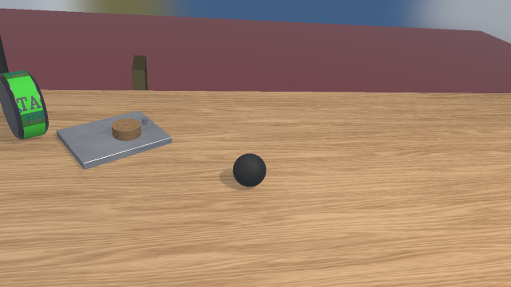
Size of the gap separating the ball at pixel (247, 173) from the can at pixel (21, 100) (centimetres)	24.2
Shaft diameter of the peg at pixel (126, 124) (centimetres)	3.7
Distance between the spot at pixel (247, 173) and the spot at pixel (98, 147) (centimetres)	19.8
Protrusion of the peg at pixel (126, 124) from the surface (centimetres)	1.4
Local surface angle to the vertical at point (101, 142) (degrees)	90
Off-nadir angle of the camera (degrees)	60
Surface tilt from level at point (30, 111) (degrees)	78
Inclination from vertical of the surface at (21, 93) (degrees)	43
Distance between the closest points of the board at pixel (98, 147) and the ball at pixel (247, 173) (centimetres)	11.3
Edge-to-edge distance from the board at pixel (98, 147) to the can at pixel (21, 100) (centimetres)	1.1
